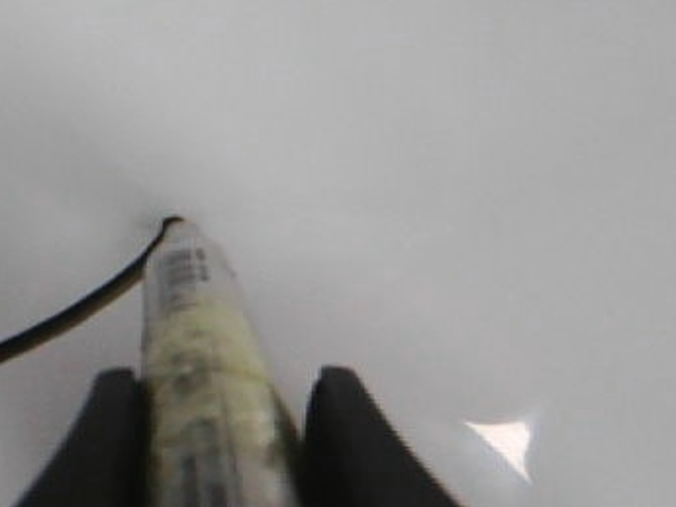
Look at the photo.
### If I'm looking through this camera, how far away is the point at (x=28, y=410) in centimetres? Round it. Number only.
19

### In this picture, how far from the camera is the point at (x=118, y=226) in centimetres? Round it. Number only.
19

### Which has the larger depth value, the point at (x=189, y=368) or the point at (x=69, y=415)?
point at (x=69, y=415)

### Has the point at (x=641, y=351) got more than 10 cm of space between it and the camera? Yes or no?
yes

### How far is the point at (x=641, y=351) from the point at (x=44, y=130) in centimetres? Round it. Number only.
12

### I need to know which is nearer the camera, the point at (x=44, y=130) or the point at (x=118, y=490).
point at (x=118, y=490)

